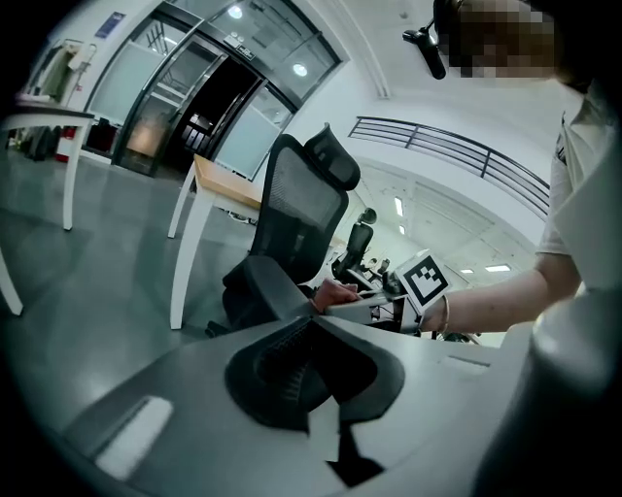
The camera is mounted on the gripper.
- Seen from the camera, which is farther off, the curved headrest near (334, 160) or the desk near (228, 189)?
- The curved headrest.
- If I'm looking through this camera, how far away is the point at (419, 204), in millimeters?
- 3327 millimeters.
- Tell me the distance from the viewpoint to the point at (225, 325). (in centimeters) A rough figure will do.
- 73 centimeters.
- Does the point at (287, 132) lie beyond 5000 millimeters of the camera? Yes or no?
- No.
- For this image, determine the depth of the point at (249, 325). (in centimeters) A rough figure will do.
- 26 centimeters.
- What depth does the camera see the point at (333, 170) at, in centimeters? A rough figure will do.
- 58 centimeters.
